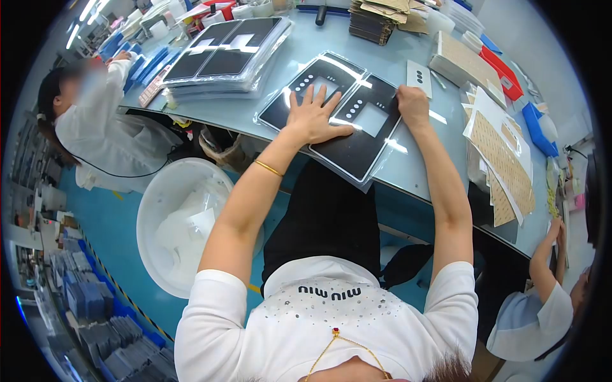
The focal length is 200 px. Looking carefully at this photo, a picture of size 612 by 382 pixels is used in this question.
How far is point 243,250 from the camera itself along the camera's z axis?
271mm

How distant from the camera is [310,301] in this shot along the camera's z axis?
25.0 centimetres

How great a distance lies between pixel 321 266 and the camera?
0.41 meters

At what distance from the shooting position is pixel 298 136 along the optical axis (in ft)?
1.08

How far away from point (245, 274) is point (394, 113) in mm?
441

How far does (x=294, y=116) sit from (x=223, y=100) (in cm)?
19.9

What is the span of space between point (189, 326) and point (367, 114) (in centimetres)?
48.7

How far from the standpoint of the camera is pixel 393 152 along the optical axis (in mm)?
366

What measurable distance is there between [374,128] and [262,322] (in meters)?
0.40

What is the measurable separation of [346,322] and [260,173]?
0.839ft

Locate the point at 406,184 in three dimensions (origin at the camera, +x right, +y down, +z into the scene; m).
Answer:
(0.211, -0.029, 0.355)

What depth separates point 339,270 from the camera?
400mm

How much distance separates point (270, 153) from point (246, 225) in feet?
0.41

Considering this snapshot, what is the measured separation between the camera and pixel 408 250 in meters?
0.79

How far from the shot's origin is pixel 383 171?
0.36 m

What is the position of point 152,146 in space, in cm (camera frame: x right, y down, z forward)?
(-70.8, -24.7, 70.4)

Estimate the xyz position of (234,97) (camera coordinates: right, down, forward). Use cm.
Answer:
(-15.8, -23.6, 39.7)

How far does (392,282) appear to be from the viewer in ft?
2.42
